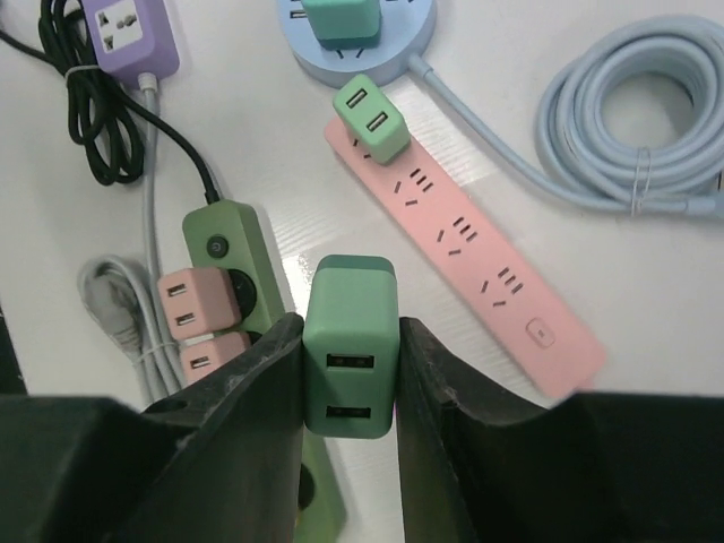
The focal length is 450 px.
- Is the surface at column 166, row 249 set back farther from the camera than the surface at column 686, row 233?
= Yes
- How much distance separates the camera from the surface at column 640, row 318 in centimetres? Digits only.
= 28.4
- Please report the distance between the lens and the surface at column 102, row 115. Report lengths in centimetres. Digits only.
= 31.5
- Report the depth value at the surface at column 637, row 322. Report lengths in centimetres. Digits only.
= 28.4
